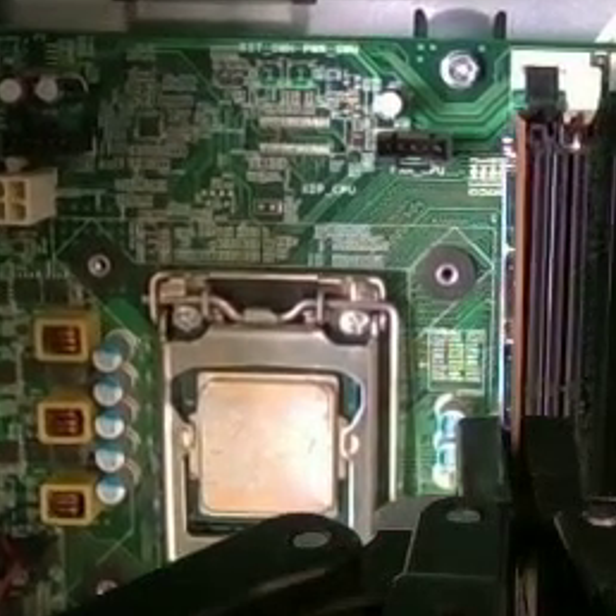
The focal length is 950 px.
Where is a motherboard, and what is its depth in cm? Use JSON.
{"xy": [48, 311], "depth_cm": 20.1}
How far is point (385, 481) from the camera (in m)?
0.20
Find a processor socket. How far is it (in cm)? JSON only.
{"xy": [282, 366], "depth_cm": 20.1}
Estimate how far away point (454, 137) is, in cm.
19.9
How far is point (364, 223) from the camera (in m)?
0.20
